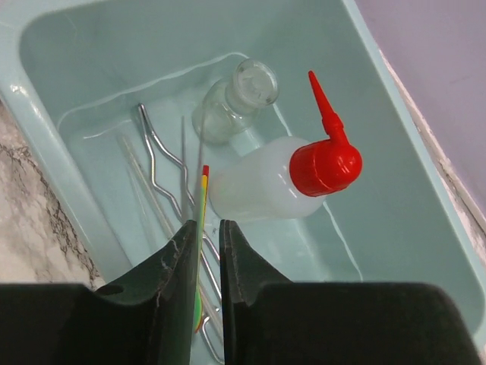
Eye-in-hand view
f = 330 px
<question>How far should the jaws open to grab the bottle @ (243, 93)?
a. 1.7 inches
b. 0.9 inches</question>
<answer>a.</answer>
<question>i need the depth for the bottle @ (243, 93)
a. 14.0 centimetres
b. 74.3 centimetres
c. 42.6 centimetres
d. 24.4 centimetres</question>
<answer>d.</answer>
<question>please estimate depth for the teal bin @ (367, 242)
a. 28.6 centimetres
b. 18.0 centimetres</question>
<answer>a.</answer>
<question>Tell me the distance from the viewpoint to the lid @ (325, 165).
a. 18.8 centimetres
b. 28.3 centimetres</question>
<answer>a.</answer>
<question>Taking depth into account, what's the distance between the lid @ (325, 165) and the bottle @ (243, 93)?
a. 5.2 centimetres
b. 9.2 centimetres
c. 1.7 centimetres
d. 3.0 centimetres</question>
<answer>b.</answer>
